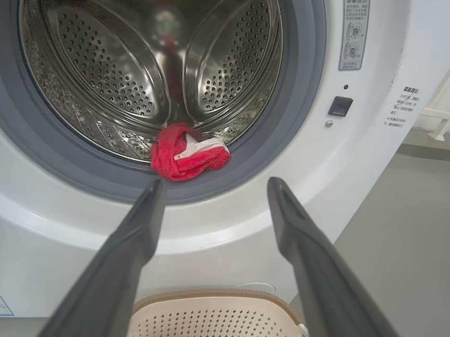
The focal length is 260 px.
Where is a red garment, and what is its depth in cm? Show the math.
Location: (180, 162)
Edge pixels: (158, 143), (215, 169)
Span in the image = sqrt((215 - 158)^2 + (169 - 143)^2) = 63 px
Real span ≈ 8.3 cm
Depth = focal length * real span / span in the image = 260 * 8.3 / 63 = 34.3 cm
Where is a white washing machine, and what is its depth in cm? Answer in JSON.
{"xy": [291, 55], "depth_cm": 25.9}
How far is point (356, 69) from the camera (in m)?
0.260
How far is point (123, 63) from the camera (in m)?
0.563
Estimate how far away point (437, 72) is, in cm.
25.4
